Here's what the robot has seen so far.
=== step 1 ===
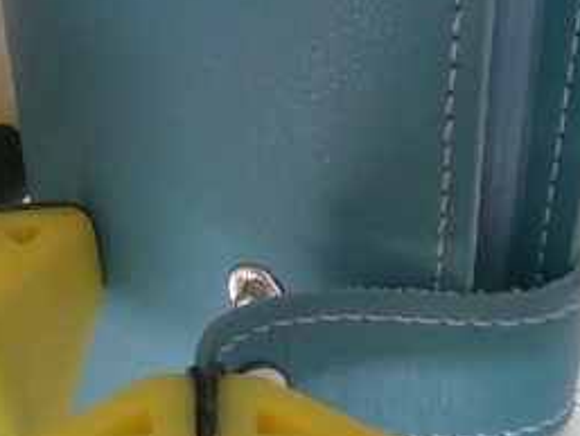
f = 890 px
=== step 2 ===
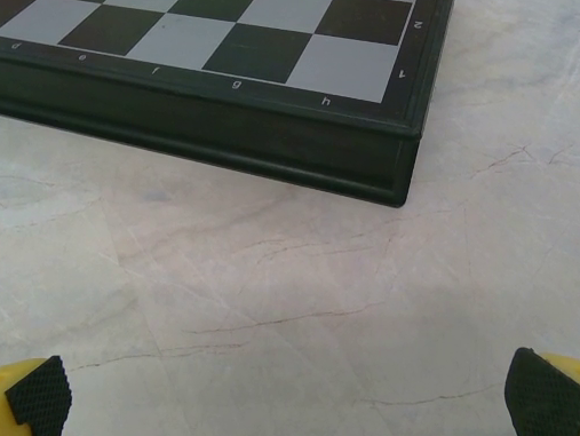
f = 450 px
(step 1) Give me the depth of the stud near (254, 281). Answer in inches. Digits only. 4.6
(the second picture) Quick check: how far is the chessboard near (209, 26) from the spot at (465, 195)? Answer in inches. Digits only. 5.8
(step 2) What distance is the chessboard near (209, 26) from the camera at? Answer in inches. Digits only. 8.6
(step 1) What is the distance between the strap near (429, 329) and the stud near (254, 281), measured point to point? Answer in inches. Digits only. 1.0
